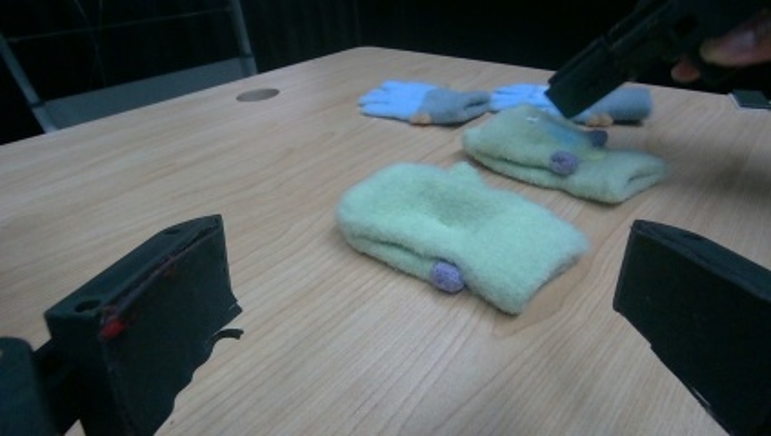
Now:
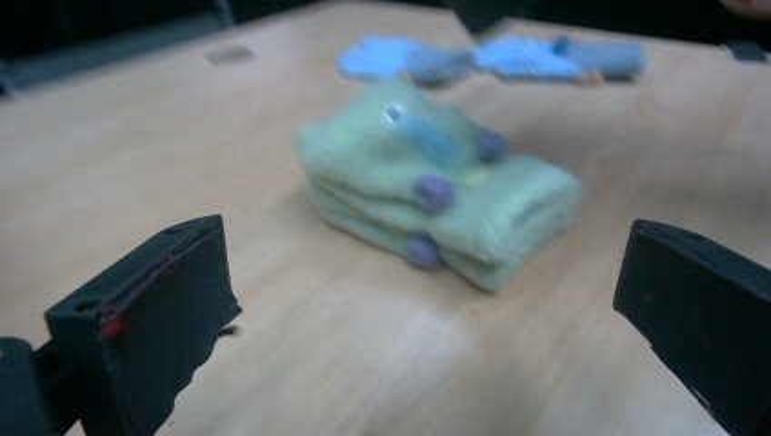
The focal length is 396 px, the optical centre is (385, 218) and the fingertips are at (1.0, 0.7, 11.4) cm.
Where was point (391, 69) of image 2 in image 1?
[412, 112]
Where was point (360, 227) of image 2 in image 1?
[388, 255]
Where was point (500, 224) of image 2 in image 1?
[522, 251]
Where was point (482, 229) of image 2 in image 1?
[503, 255]
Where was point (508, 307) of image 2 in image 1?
[527, 330]
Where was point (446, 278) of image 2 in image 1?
[469, 302]
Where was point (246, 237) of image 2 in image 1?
[273, 260]
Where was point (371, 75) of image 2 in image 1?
[393, 117]
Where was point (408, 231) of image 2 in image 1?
[433, 258]
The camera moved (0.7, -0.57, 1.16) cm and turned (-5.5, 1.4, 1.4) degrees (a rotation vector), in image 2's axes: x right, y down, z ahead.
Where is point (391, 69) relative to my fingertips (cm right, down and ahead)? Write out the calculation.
In image 1: (412, 112)
Lens distortion: small
Corrected for the turn = (412, 112) rotated by (5.5, -1.4, -1.4) degrees = (400, 70)
Parallax in x = 400 - 391 = 9 px, too small to triangulate
Estimated depth ~ 33.4 cm
Right of the camera = (x - centre x) * depth / focal length = (391 - 385) * 33.4 / 396 = 0.5 cm
Down from the camera = (y - centre y) * depth / focal length = (69 - 218) * 33.4 / 396 = -12.6 cm
Offset = (right, down, depth) - fingertips = (0.5, -12.6, 33.4) - (1.0, 0.7, 11.4) = (-0.5, -13.3, 22.0) cm
Is that point where the fingertips would close? no
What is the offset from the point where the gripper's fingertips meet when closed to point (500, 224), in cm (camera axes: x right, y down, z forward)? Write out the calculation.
In image 1: (522, 251)
Lens distortion: small
Corrected for the turn = (522, 251) rotated by (5.5, -1.4, -1.4) degrees = (511, 210)
Parallax in y = 210 - 224 = -14 px
Pixels from centre = 210 - 218 = -8 px
Depth = (focal length * move down - pixels from centre * move ahead) / parallax = (396 * (-0.57) - (-8) * 1.16) / (-14) = (-225.72 - (-9.28)) / (-14) = -216.44 / (-14) = 15.5 cm
Right of the camera = (x - centre x) * depth / focal length = (500 - 385) * 15.5 / 396 = 4.5 cm
Down from the camera = (y - centre y) * depth / focal length = (224 - 218) * 15.5 / 396 = 0.2 cm
Offset = (right, down, depth) - fingertips = (4.5, 0.2, 15.5) - (1.0, 0.7, 11.4) = (3.5, -0.5, 4.1) cm
Is that point where the fingertips would close? no
